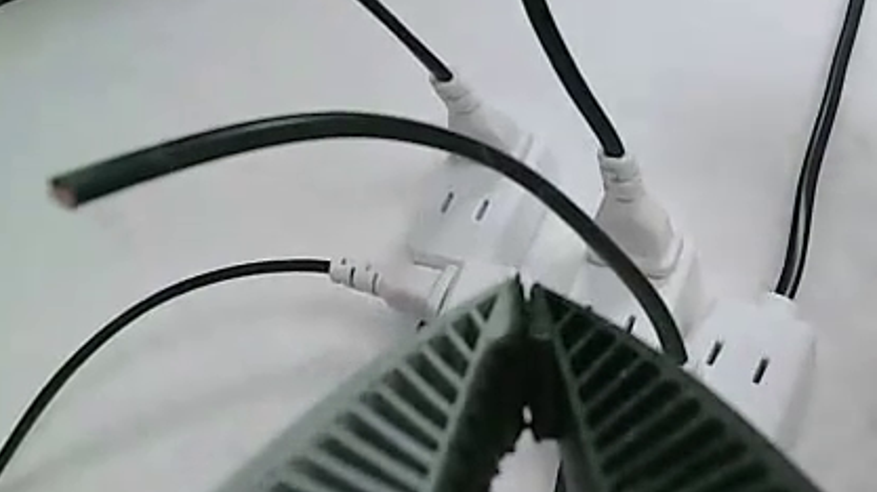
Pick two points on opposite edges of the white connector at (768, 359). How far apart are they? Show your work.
Real size: about 2.7 cm
Opposite edges: (711, 312), (808, 392)
Size in pixels = sqrt((808 - 711)^2 + (392 - 312)^2) = 126 px
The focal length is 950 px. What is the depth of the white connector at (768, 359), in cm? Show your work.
Depth = focal length * real size / size in pixels = 950 * 2.7 / 126 = 20.4 cm
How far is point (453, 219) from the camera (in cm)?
24.1
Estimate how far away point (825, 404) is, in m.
0.211
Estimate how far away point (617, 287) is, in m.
0.221
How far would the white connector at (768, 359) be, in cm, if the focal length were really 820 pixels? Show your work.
Depth = focal length * real size / size in pixels = 820 * 2.7 / 126 = 17.6 cm
